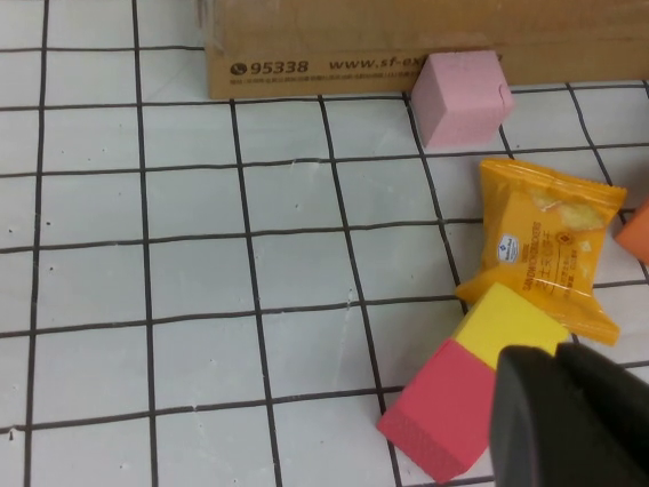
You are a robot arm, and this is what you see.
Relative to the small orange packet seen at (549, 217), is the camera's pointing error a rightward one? no
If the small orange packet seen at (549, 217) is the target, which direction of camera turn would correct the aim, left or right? right
